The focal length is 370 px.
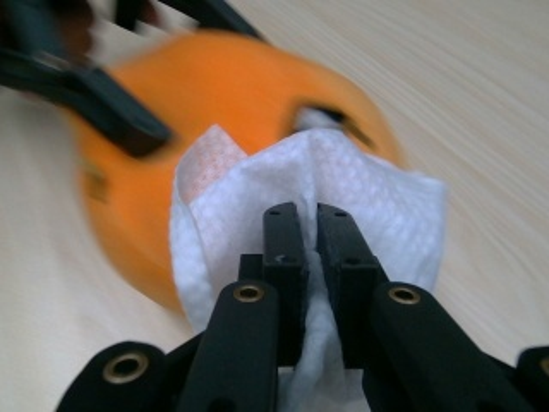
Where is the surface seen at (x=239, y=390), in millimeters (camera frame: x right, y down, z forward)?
(-4, 23, 47)

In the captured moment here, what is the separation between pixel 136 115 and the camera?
12.8 cm

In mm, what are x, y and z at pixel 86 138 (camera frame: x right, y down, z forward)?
(-70, -25, 137)

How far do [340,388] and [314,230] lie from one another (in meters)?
0.039

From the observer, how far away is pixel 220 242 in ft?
0.334

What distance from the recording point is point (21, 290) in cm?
17.5

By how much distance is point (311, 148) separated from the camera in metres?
0.111

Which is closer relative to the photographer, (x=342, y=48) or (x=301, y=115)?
(x=301, y=115)

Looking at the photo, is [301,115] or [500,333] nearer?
[301,115]

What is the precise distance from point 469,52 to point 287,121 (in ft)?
0.800

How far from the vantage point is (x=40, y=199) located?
206mm

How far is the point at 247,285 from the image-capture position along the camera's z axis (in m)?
0.070

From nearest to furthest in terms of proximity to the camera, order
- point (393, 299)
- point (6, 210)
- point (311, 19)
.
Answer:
point (393, 299) < point (6, 210) < point (311, 19)

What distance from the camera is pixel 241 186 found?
0.345 ft

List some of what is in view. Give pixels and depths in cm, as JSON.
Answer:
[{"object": "white wipe", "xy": [368, 194], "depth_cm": 11.3}]

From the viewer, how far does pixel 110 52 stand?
29.0cm

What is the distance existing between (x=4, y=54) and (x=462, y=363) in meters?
0.155

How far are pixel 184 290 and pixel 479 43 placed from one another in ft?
1.046
